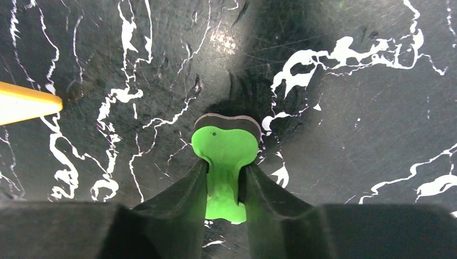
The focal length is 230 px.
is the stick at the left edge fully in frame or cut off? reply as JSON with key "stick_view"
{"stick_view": "cut off"}
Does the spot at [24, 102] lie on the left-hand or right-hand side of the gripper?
That's left.
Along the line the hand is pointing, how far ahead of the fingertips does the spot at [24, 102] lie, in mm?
Something like 13 mm.
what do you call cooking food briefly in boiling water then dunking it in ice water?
blanching
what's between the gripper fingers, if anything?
a green bone-shaped object with a dark layer underneath
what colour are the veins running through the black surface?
white
